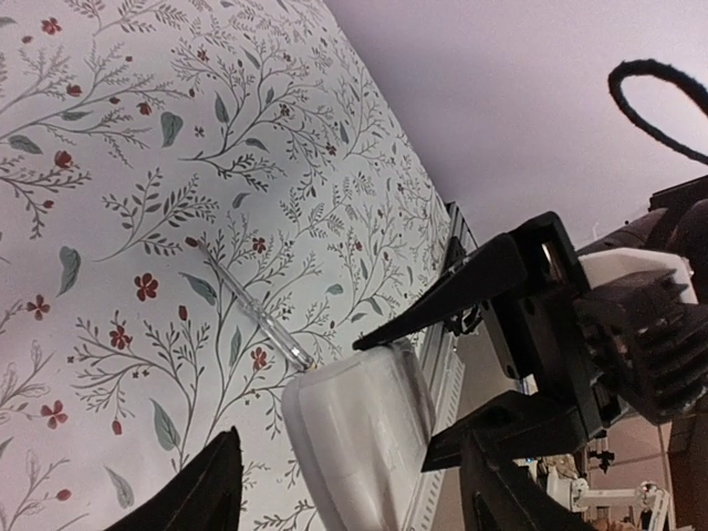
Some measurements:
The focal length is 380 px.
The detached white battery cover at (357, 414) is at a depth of 0.092 metres.
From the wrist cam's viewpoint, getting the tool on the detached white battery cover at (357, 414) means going up.
